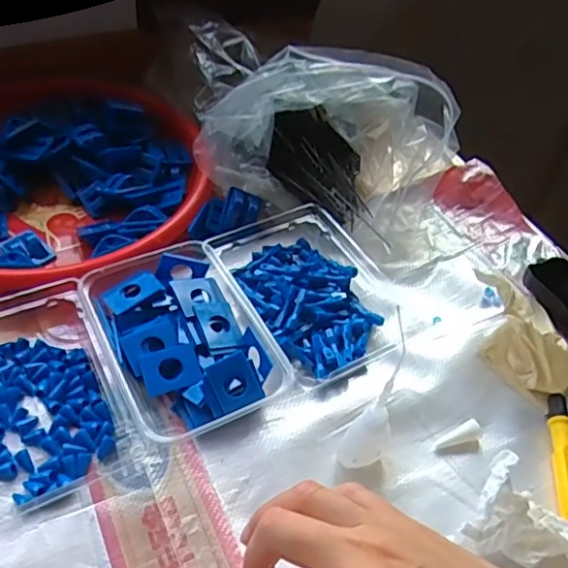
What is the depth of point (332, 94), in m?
0.513
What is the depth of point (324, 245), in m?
0.487
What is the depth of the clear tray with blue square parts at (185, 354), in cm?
44.7
